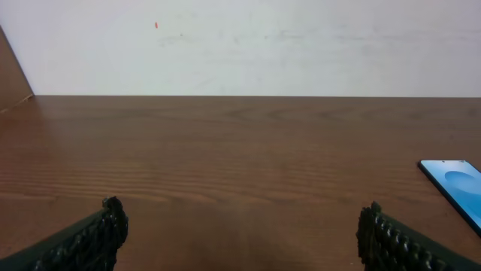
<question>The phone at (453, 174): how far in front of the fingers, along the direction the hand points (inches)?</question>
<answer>8.7 inches</answer>
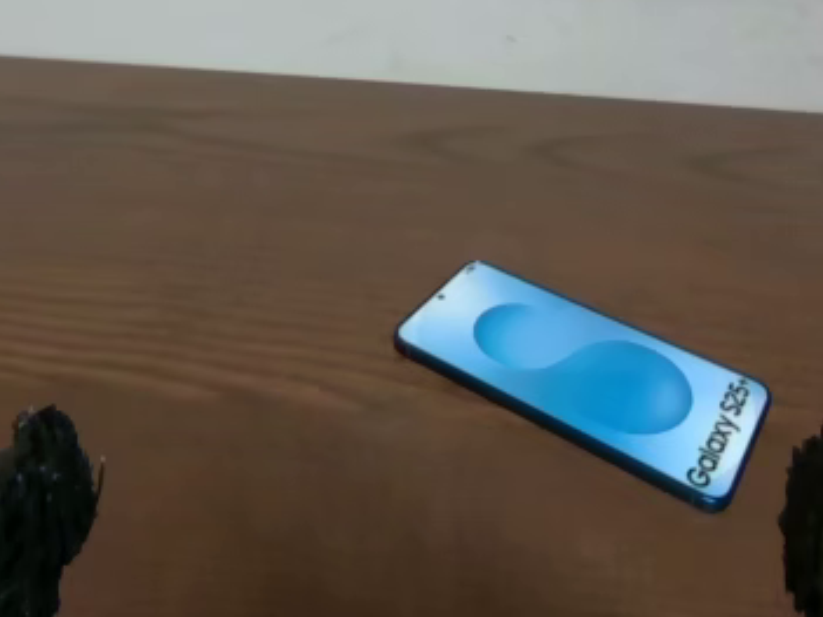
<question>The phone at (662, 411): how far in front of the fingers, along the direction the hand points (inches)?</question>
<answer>7.2 inches</answer>
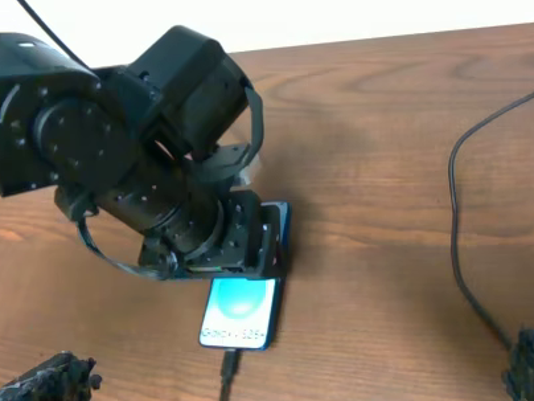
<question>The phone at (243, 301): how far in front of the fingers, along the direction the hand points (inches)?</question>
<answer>10.4 inches</answer>
